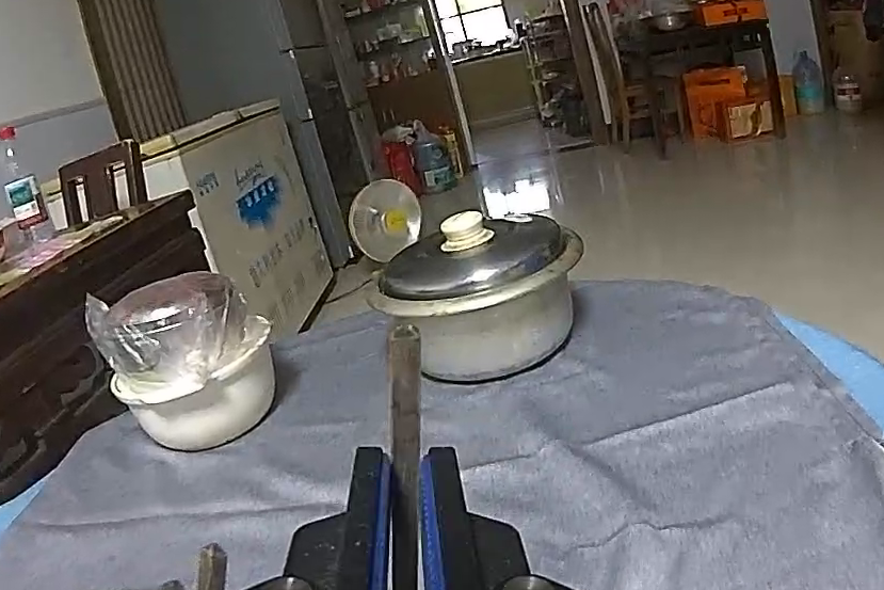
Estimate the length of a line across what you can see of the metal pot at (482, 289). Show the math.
Real size ≈ 16.5 cm
Edge pixels: (442, 223), (540, 363)
Apparent size = sqrt((540 - 442)^2 + (363 - 223)^2) = 171 px
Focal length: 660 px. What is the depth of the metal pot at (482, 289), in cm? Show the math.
Depth = focal length * real size / apparent size = 660 * 16.5 / 171 = 63.7 cm
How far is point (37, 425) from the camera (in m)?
0.694
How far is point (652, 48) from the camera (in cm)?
380.0
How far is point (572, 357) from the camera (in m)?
0.616
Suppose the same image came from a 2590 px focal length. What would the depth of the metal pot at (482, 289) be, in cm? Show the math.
Depth = focal length * real size / apparent size = 2590 * 16.5 / 171 = 249.9 cm
